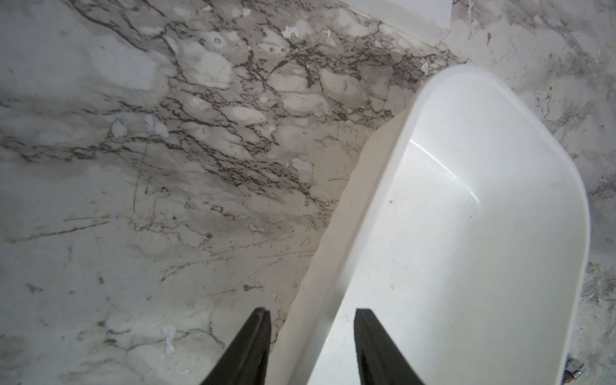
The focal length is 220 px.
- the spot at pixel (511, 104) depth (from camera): 12 centimeters
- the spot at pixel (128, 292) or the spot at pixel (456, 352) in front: the spot at pixel (128, 292)
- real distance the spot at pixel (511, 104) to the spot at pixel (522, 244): 10 centimeters
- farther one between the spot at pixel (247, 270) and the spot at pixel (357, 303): the spot at pixel (357, 303)
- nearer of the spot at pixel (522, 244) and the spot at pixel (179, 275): the spot at pixel (179, 275)
